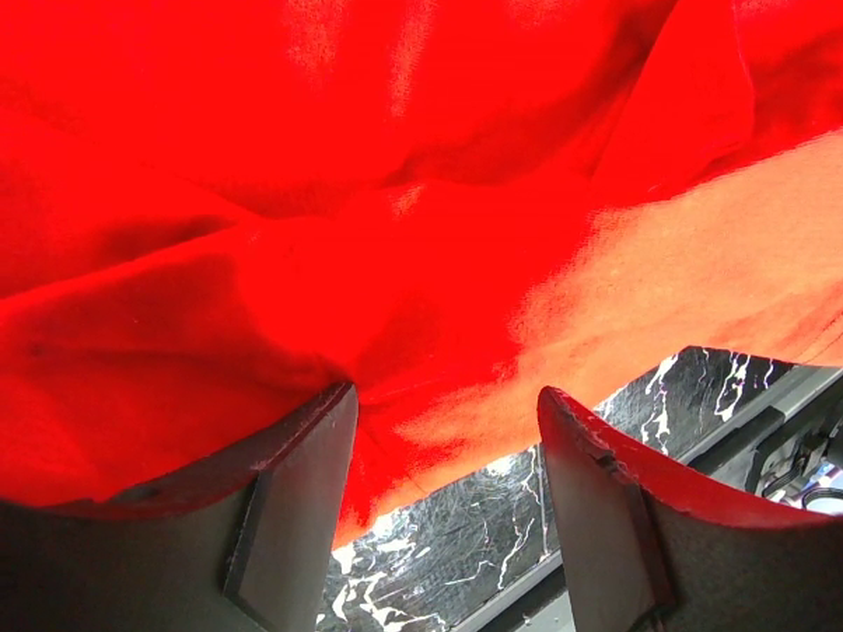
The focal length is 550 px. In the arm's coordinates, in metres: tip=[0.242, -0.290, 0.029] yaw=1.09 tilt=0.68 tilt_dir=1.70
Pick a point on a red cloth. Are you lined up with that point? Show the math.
Red cloth: at (455, 201)
Spot straight below the gripper: (440, 400)
Offset right in the image ≈ 0.004 m
Offset up in the image ≈ 0.054 m
Image right, in the arm's axes = (cos(yaw), sin(yaw)) = (cos(1.09), sin(1.09)) = (0.462, 0.887)
Image up, in the arm's axes = (-sin(yaw), cos(yaw)) = (-0.887, 0.462)
Move = offset right × image right + offset up × image up = 0.004 × (0.462, 0.887) + 0.054 × (-0.887, 0.462) = (-0.046, 0.028) m
New position = tip + move = (0.242, -0.290) + (-0.046, 0.028) = (0.196, -0.262) m
Length of the move = √((-0.046)² + 0.028²) = 0.054 m
Lined up (within 0.02 m)? 0.054 ≥ 0.02, so no
